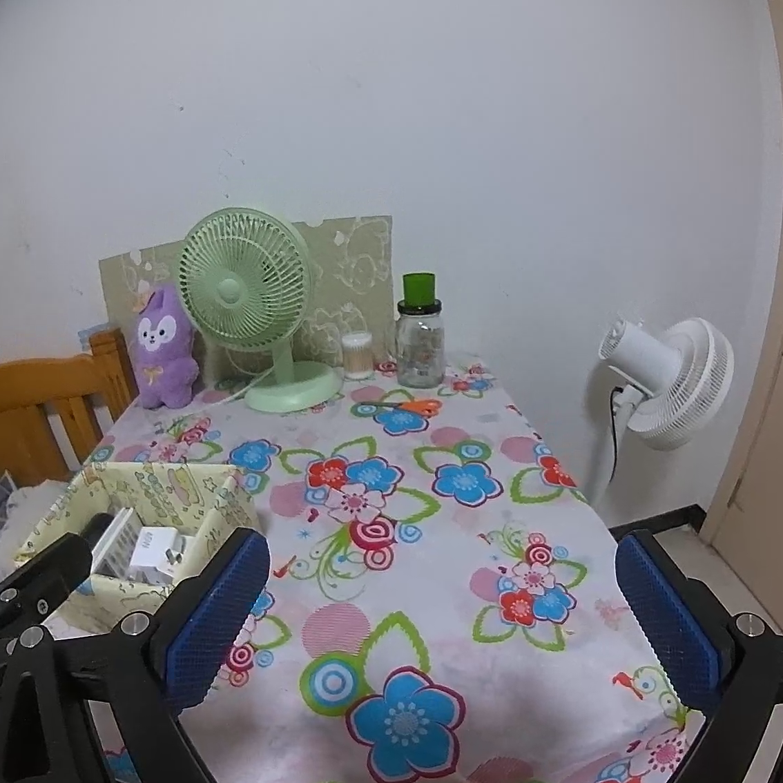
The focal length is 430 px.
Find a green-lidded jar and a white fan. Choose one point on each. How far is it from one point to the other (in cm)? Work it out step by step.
Green-lidded jar: pixel (419, 333), depth ≈ 67.2 cm
White fan: pixel (677, 373), depth ≈ 73.5 cm
Offset in the image plane ≈ 49.6 cm
Depth offset = 73.5 - 67.2 = 6.3 cm
Straight-line distance = sqrt(offset in the image plane^2 + depth offset^2) = sqrt(49.6^2 + 6.3^2) = 50.0 cm
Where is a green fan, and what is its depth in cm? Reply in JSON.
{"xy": [243, 274], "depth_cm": 49.9}
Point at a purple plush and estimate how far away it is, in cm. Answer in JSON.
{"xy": [166, 371], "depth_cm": 62.9}
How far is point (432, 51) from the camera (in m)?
0.556
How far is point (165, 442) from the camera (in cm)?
55.6
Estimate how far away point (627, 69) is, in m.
0.607
